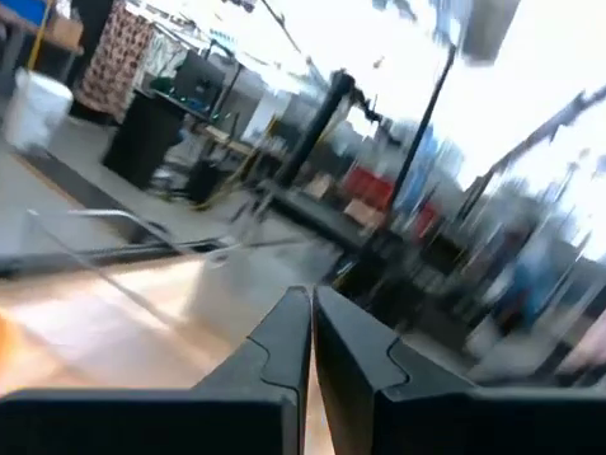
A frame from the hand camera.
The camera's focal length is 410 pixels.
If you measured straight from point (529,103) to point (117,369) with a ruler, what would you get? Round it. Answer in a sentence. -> The segment joining point (529,103) and point (117,369) has a length of 4.1 meters.
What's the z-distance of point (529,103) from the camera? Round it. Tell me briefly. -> The picture puts point (529,103) at a depth of 3.7 meters.
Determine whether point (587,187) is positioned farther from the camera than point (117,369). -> Yep.
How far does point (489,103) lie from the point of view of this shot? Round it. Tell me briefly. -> In camera coordinates, point (489,103) has a depth of 3.7 meters.
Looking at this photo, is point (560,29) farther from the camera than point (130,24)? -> Nope.
